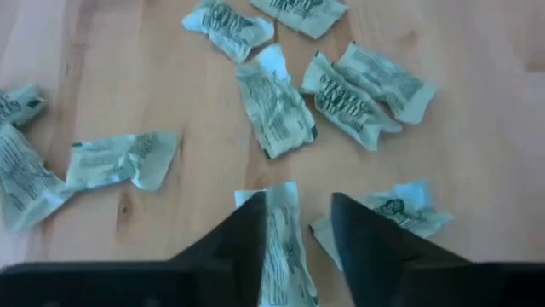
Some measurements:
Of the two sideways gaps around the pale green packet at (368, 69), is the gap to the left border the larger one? Yes.
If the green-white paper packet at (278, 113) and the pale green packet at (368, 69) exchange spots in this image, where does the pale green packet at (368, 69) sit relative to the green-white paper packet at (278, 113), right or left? Left.
